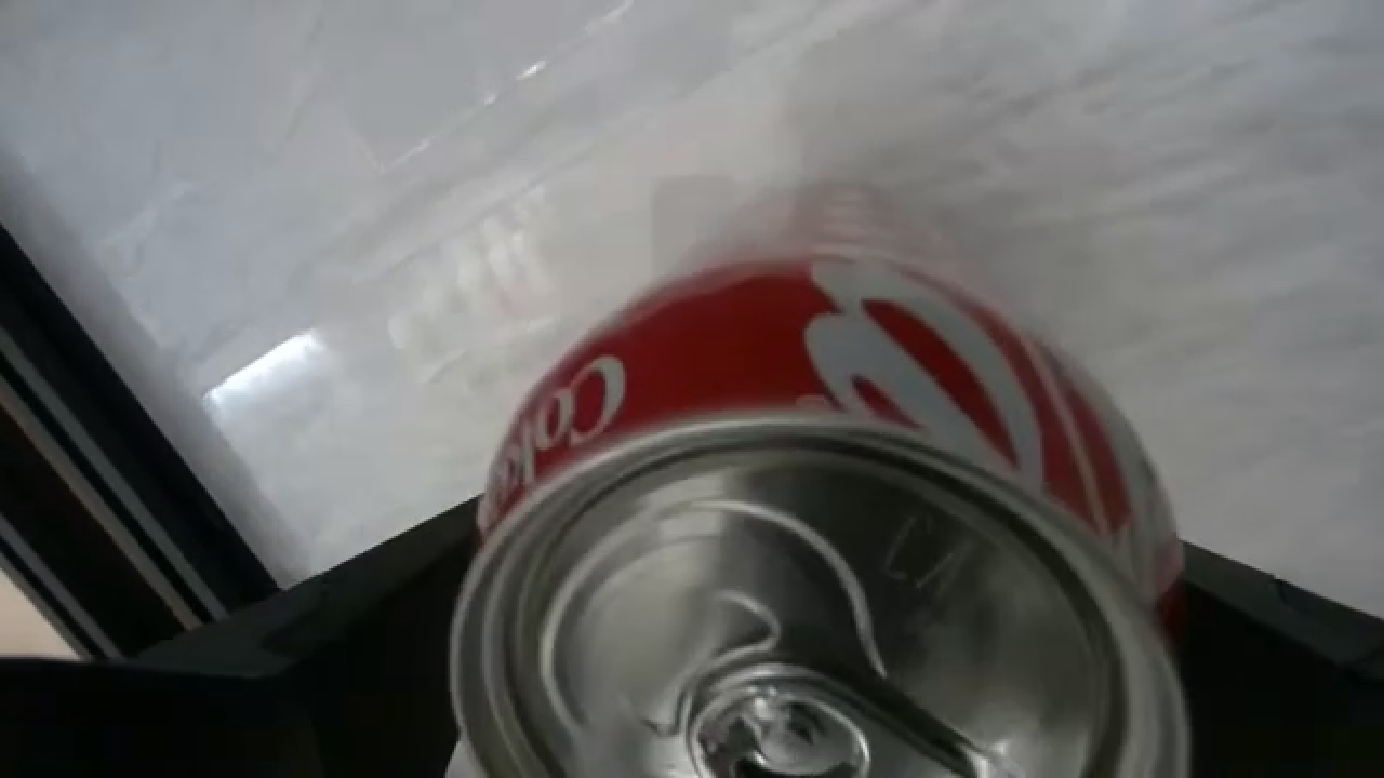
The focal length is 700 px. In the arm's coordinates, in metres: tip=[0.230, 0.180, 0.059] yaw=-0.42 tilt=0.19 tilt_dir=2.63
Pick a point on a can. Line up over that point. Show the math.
Can: at (824, 575)
Going straight down, the gripper lands at: (791, 383)
Error right in the image ≈ 0.010 m
Error up in the image ≈ 0.015 m (measured in the arm's xy plane; from this camera angle, the point appears below the landing spot)
Image right, in the arm's axes = (cos(yaw), sin(yaw)) = (cos(-0.42), sin(-0.42)) = (0.913, -0.408)
Image up, in the arm's axes = (-sin(yaw), cos(yaw)) = (0.408, 0.913)
Move = error right × image right + error up × image up = 0.010 × (0.913, -0.408) + 0.015 × (0.408, 0.913) = (0.015, 0.010) m
Goal = tip + move = (0.230, 0.180) + (0.015, 0.010) = (0.245, 0.190) m
Distance to move = √(0.015² + 0.010²) = 0.018 m
Lined up before the move (within 0.02 m)? 0.018 < 0.02, so yes
